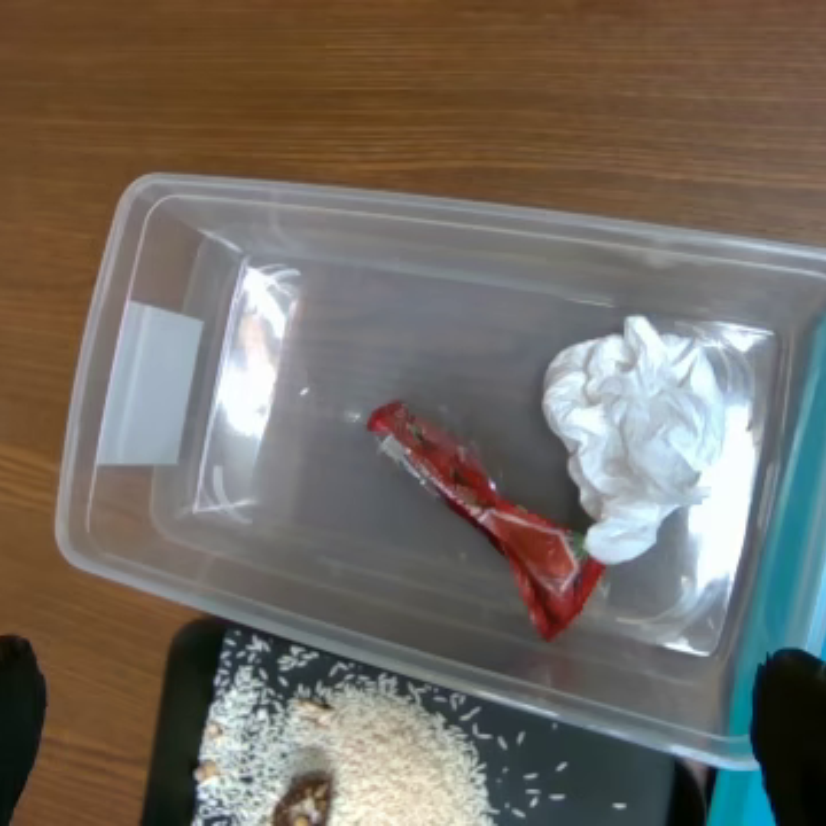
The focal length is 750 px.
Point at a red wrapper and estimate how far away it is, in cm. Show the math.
Pixel: (554, 572)
Edges: (412, 413), (580, 610)
Span in pixels = √((580 − 412)² + (610 − 413)²) = 259 px
Physical span ≈ 12.4 cm
Distance from the camera = focal length × physical span ÷ span in pixels = 750 × 12.4 ÷ 259 = 35.9 cm
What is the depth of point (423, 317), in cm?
40.4
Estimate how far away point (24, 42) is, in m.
0.508
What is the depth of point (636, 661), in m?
0.362
